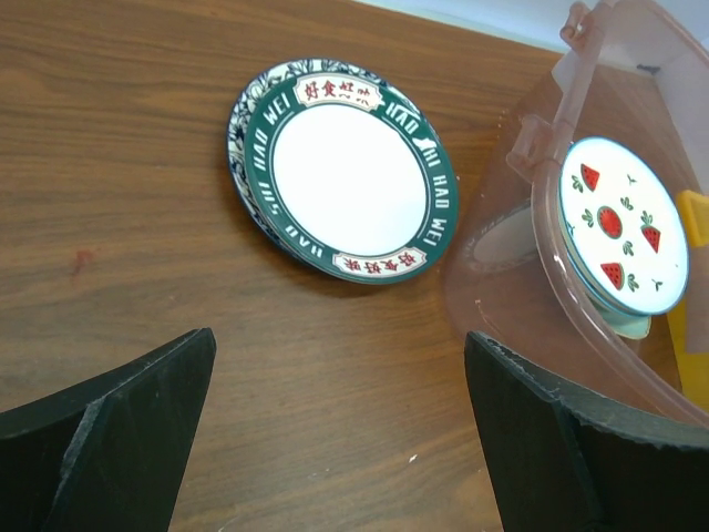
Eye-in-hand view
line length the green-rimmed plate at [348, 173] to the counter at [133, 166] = 17.4 cm
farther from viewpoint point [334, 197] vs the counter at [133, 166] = Point [334, 197]
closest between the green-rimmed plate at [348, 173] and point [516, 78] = The green-rimmed plate at [348, 173]
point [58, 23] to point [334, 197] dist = 24.8 cm
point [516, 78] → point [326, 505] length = 54.8 cm
